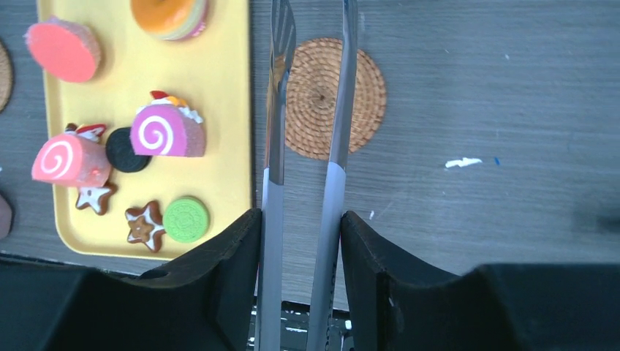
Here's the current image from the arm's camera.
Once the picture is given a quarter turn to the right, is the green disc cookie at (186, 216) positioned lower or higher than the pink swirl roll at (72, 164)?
Lower
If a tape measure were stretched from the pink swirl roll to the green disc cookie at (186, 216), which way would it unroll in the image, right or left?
Right
